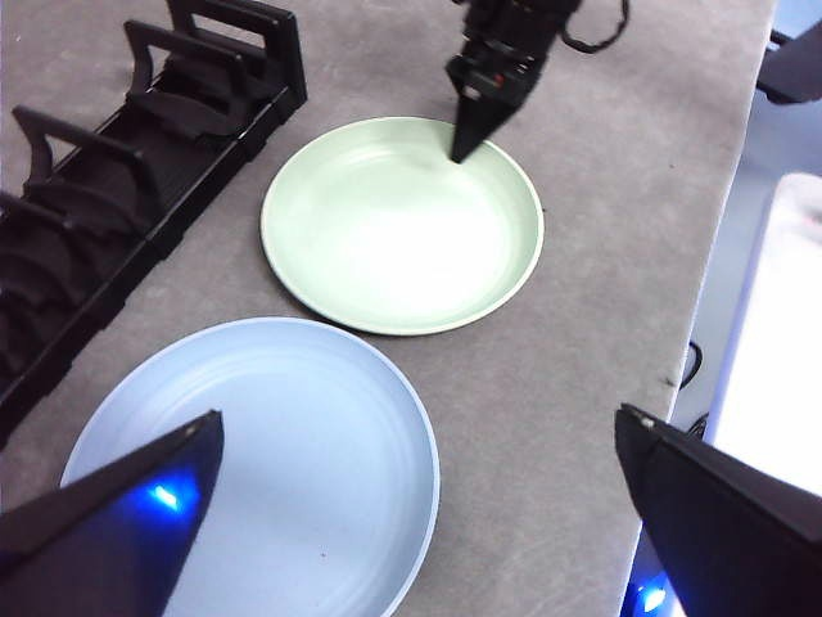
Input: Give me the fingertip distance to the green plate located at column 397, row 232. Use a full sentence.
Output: The gap from the gripper tips to the green plate located at column 397, row 232 is around 32 cm.
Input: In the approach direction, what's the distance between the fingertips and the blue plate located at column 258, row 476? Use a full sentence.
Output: For the fingertips to be even with the blue plate located at column 258, row 476, the arm must advance 17 cm.
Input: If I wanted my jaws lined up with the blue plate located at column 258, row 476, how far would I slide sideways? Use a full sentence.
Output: With respect to the gripper tips, the lateral displacement of the blue plate located at column 258, row 476 is 9 cm to the left.
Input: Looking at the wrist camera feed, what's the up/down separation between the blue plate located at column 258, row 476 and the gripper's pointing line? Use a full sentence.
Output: Seen from the wrist camera, the blue plate located at column 258, row 476 sits off the gripper axis vertically, at 14 cm down.
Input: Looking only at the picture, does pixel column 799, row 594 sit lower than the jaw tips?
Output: Yes.
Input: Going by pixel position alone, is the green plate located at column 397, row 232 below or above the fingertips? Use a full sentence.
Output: The green plate located at column 397, row 232 appears above the fingertips in the photo.
